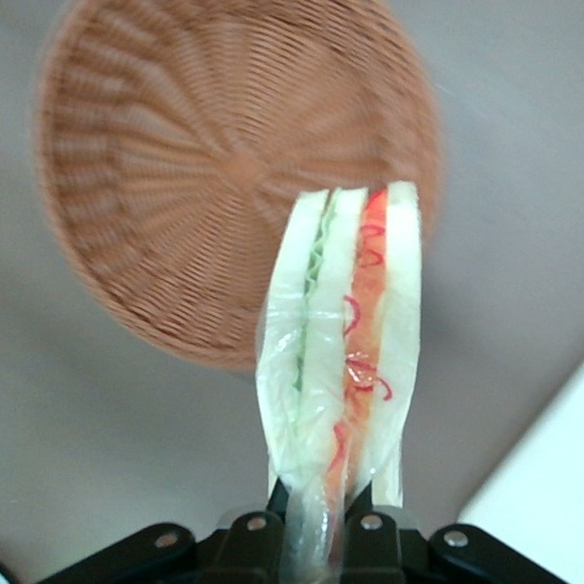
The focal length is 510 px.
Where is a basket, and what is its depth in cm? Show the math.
Position in the image: (190, 116)
Opposite edges: (42, 185), (438, 185)
Span in pixels = 438 - 42 = 396 px
True span: about 28.9 cm
Depth = focal length * true span / span in pixels = 510 * 28.9 / 396 = 37.2 cm
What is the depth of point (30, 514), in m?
0.512
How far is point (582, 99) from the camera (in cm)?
36.7
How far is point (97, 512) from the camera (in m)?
0.504
